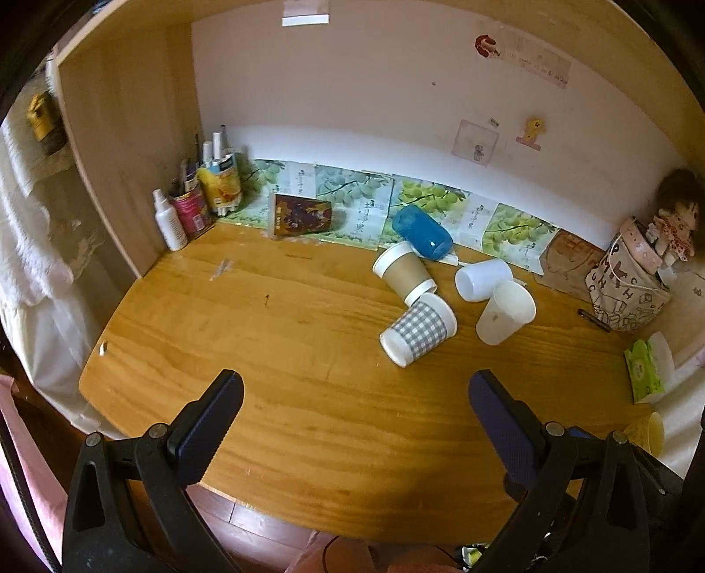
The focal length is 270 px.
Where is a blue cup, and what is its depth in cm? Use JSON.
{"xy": [422, 232], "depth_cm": 45.4}
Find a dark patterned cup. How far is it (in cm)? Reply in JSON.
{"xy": [302, 215], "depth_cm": 45.1}
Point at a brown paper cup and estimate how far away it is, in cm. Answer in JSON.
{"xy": [403, 272], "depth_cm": 38.6}
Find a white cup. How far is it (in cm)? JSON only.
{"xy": [483, 279], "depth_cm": 39.5}
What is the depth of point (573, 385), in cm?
33.6
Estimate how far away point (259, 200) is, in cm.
56.3
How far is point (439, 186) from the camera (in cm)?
46.5
